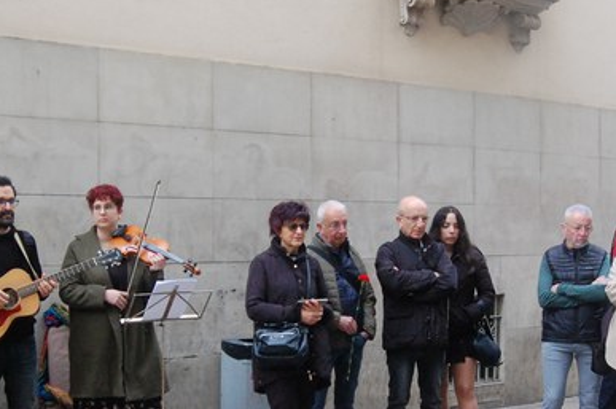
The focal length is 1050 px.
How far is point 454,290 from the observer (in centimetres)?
701

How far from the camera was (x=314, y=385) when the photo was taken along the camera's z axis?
6.51m

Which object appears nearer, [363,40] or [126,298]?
[126,298]

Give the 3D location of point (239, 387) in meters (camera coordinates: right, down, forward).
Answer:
(-0.51, 1.37, 7.78)

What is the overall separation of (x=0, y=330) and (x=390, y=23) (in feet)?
15.2

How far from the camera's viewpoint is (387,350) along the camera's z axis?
23.5ft

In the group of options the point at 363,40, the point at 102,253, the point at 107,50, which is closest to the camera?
the point at 102,253

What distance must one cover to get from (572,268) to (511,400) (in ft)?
10.6

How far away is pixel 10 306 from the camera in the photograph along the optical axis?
20.4 ft

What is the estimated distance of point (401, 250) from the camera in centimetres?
698

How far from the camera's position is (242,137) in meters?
8.24

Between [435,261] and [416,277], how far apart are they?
0.24 meters

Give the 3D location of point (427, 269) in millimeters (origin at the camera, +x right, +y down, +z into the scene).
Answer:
(794, 434, 6955)

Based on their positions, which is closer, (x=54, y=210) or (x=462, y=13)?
(x=54, y=210)

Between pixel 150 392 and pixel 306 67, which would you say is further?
pixel 306 67

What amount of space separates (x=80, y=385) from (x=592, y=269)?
349 centimetres

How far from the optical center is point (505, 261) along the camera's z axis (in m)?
10.0

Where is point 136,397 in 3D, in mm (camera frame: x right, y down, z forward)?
(-1076, 1205, 6528)

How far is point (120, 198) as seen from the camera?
666 centimetres

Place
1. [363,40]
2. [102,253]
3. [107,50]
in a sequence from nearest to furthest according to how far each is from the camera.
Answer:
1. [102,253]
2. [107,50]
3. [363,40]

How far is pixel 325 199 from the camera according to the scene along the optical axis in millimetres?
8759

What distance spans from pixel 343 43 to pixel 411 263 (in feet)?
8.78

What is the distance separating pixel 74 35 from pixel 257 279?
233cm
